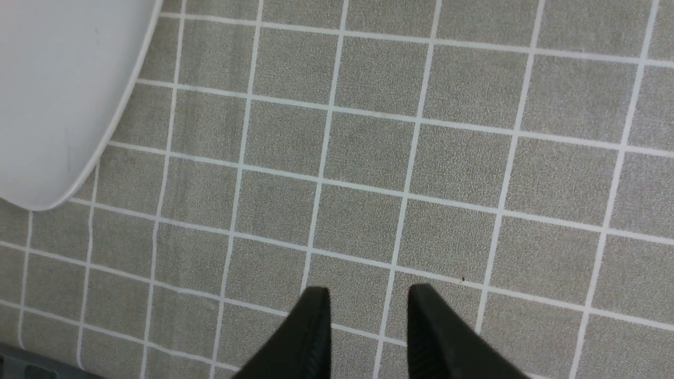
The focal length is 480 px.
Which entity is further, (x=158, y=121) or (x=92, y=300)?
(x=92, y=300)

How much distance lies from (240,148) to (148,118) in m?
0.063

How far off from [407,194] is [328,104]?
0.215 ft

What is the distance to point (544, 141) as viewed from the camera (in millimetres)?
237

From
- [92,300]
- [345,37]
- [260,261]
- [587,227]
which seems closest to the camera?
[587,227]

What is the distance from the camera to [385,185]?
0.846ft

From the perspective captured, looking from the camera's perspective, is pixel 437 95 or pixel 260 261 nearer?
pixel 437 95

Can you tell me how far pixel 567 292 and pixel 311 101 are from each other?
0.546 feet

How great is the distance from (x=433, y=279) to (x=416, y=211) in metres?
0.038

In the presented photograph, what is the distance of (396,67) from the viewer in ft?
0.827

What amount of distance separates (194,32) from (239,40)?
0.096 feet

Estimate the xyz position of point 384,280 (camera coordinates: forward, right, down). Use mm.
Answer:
(262, 21, 45)

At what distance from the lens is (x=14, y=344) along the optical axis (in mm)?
329

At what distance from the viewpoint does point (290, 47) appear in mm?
265

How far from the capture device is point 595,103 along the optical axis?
23.0 cm

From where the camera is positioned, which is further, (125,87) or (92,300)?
(92,300)

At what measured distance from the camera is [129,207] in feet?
0.978

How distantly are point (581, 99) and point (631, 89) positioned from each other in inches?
0.87

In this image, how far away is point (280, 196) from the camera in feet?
0.896

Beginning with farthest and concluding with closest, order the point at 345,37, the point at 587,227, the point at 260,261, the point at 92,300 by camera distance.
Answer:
the point at 92,300, the point at 260,261, the point at 345,37, the point at 587,227

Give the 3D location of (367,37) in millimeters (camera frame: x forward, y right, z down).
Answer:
(255, 11, -86)

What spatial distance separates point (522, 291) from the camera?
0.803 ft

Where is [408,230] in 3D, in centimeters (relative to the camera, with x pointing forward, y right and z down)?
(25.6, 3.3, 1.7)
